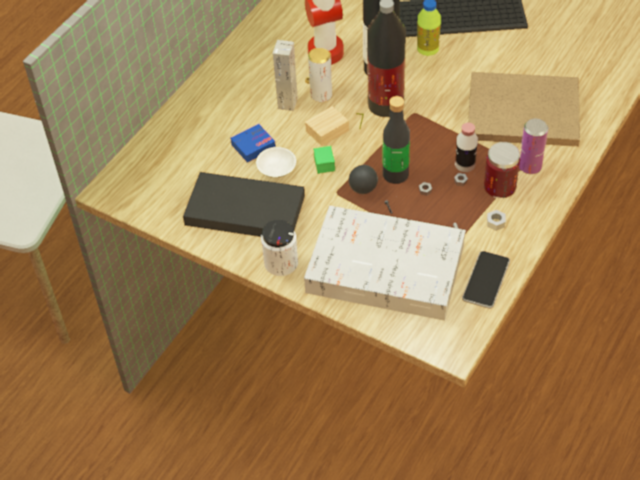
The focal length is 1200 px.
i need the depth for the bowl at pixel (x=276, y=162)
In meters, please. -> 2.78m.
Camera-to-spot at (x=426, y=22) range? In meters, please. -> 2.92m.
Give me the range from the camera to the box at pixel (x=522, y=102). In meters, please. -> 2.84m.
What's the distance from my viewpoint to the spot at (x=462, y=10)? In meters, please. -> 3.07m.
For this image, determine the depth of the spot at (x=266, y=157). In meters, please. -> 2.78m.
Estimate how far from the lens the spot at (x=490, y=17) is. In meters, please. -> 3.05m.
